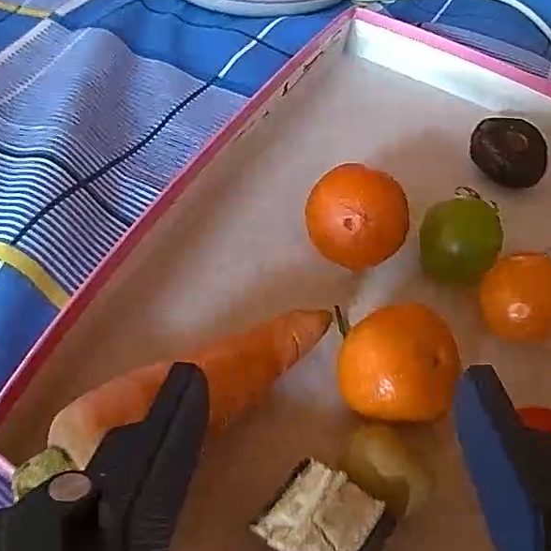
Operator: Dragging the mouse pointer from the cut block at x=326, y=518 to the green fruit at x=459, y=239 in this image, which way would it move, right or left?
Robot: right
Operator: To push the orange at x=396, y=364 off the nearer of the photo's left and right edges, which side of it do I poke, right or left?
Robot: left
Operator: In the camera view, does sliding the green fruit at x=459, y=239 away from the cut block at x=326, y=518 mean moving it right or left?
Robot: right
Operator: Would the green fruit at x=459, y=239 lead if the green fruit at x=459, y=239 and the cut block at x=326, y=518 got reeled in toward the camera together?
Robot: no
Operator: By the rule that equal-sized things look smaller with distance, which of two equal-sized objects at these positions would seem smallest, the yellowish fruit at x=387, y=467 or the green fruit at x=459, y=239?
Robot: the green fruit
